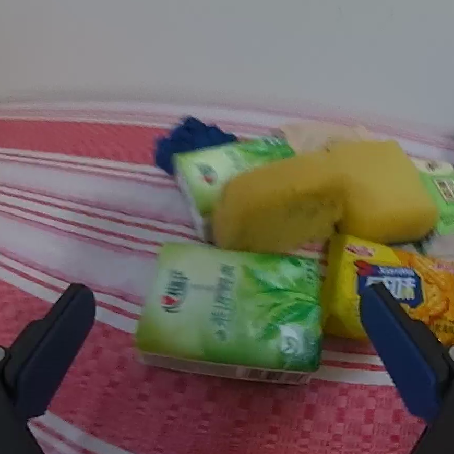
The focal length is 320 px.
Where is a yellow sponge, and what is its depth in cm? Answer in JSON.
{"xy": [286, 204], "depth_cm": 14.6}
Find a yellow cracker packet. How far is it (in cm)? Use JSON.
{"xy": [425, 285], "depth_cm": 13.2}
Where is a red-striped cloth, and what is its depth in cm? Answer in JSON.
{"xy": [22, 200], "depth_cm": 21.1}
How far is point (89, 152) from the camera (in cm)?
25.5
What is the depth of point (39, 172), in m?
0.24
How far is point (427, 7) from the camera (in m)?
0.21
